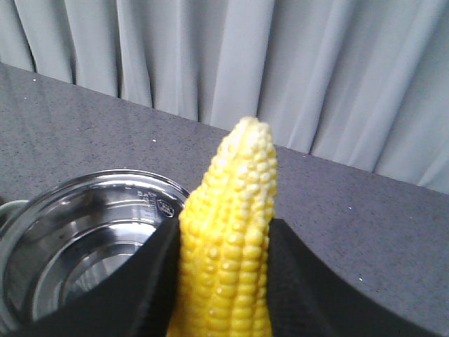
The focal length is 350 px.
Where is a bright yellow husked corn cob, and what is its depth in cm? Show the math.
Position in the image: (225, 217)
Endpoints: (180, 226), (268, 229)
Apparent size = √((268 − 180)² + (229 − 226)²) = 88 px
Real size ≈ 2.7 cm
Distance from the camera = focal length × real size / apparent size = 350 × 2.7 / 88 = 10.7 cm
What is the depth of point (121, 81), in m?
0.834
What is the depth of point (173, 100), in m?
0.793
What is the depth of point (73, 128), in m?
0.704
